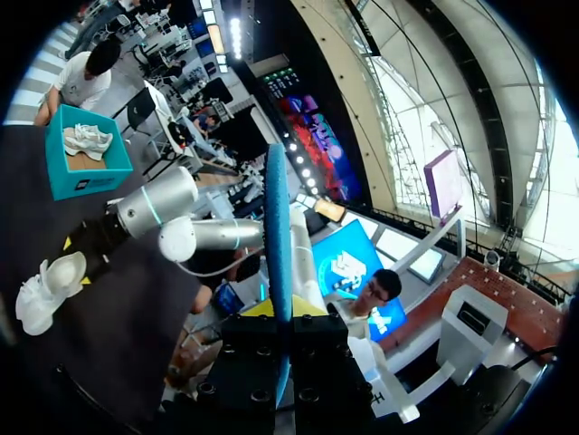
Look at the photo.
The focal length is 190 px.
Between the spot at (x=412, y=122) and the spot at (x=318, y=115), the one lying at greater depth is the spot at (x=318, y=115).
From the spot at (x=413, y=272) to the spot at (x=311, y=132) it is 547 centimeters.
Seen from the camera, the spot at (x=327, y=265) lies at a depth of 138 centimeters.
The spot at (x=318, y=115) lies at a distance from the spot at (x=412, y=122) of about 322 centimeters.
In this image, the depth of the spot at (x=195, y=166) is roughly 230 centimeters.
